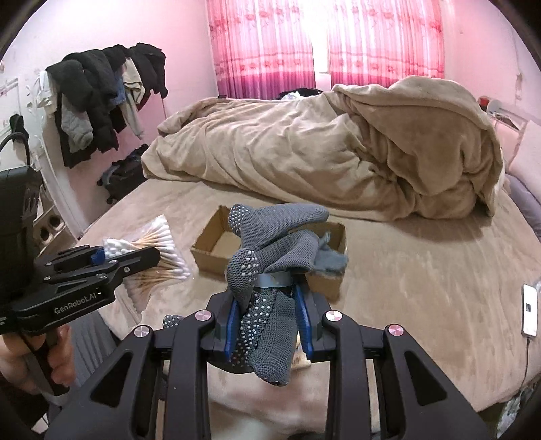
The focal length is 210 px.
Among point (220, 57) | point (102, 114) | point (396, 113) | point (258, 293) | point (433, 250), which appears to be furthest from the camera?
point (220, 57)

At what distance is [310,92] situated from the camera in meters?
1.108

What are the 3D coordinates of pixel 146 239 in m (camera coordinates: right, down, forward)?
(-0.117, 0.017, 0.179)

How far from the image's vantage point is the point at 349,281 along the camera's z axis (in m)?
0.345

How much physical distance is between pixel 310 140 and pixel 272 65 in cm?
248.8

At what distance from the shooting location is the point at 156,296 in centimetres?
34.3

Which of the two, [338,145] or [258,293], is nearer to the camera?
[258,293]

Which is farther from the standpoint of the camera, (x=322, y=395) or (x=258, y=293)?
(x=322, y=395)

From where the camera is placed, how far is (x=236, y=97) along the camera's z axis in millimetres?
2556

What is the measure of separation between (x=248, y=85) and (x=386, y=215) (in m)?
2.742

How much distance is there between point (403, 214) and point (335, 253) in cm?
29.5

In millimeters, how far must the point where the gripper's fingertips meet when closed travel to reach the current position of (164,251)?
115

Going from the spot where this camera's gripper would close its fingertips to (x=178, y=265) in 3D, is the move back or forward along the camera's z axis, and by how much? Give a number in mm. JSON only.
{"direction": "forward", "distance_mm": 62}

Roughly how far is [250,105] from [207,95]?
2.212 metres

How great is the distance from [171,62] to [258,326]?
2.668 m

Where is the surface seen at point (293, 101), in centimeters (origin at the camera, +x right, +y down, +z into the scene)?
(10.7, -47.8, 72.7)

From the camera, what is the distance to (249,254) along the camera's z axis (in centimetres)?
9.7

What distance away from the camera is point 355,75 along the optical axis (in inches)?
75.74

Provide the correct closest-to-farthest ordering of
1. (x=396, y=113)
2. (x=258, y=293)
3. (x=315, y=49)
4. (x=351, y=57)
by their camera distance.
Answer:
(x=258, y=293) < (x=396, y=113) < (x=351, y=57) < (x=315, y=49)

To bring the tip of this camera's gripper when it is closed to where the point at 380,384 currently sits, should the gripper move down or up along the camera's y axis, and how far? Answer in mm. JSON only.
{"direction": "down", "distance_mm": 23}

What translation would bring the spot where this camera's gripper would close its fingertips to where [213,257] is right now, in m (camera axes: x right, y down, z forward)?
(-0.088, 0.021, 0.198)

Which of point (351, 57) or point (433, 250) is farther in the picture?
point (351, 57)

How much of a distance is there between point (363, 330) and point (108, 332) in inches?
18.20

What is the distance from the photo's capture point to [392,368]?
0.046 m

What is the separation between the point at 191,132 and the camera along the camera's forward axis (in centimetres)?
64.7

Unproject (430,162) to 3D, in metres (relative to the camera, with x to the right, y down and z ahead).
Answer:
(0.335, -0.122, 0.316)

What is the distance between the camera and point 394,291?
310 mm
